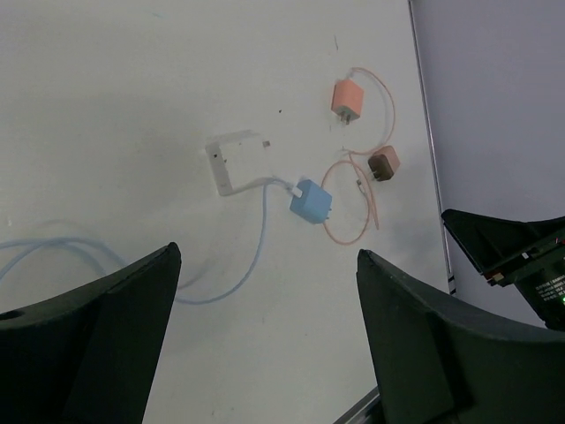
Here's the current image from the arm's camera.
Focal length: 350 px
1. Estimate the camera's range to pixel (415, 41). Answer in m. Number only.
0.682
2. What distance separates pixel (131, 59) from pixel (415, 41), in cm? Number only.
57.8
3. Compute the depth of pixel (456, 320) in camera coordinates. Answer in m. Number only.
0.075
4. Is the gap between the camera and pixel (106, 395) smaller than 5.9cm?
no
